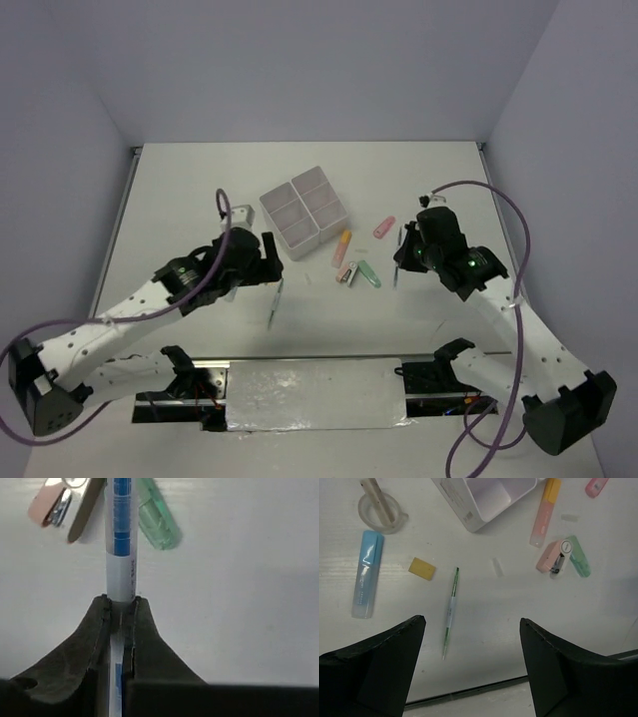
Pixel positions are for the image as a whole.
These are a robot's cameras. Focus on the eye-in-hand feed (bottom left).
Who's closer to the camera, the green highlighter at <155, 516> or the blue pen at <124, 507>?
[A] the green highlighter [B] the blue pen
B
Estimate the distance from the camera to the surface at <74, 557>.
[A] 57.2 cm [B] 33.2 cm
B
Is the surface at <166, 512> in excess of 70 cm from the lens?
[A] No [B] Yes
A
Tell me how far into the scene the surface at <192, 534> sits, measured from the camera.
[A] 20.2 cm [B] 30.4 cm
B
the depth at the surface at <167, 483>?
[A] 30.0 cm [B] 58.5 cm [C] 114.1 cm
A
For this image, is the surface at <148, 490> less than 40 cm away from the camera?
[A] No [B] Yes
B
